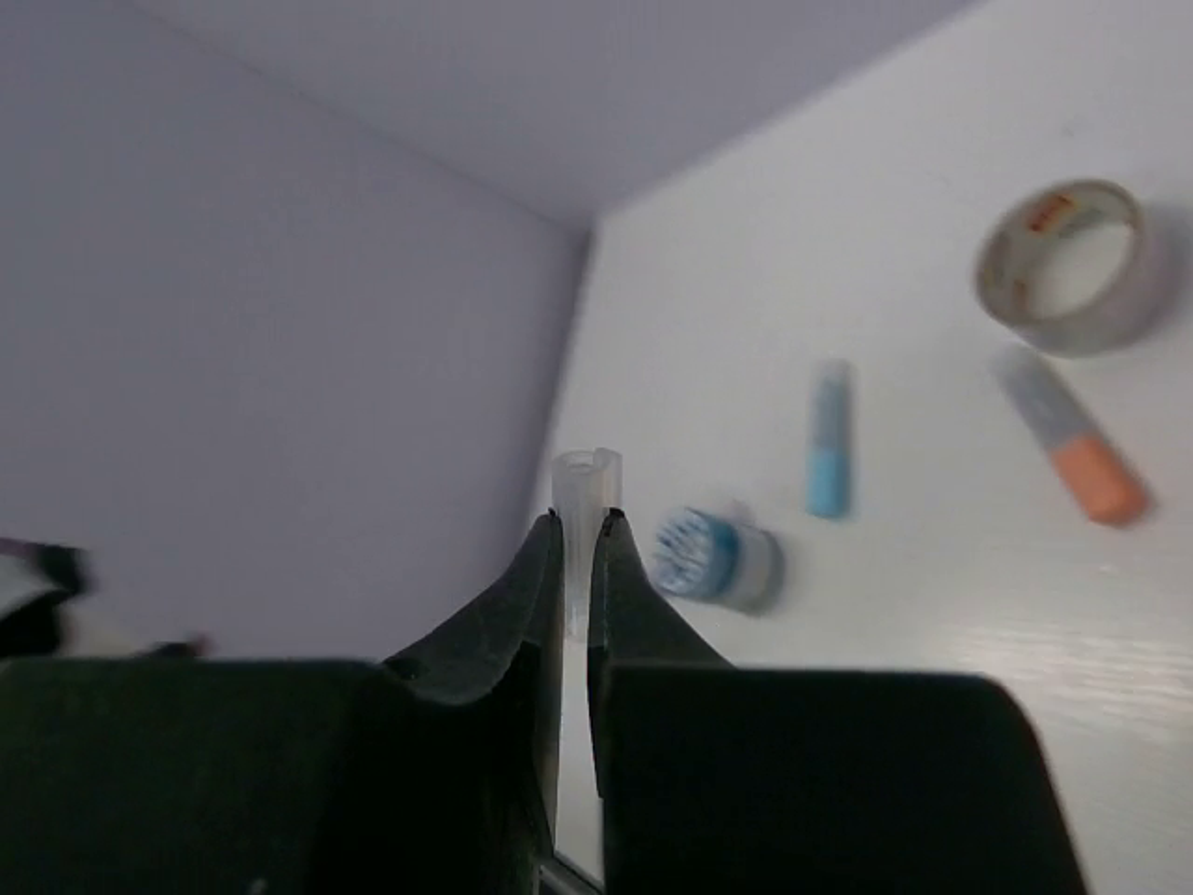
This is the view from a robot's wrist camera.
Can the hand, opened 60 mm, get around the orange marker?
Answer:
Yes.
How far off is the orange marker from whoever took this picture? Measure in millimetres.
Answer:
Approx. 363 mm.
